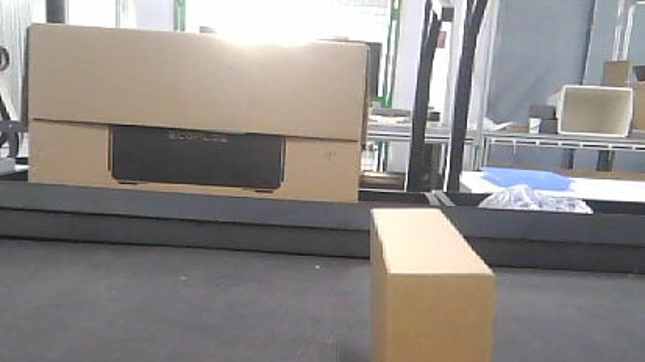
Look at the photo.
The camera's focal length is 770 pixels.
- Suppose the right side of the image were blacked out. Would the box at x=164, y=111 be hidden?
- no
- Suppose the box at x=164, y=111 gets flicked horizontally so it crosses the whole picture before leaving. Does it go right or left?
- right
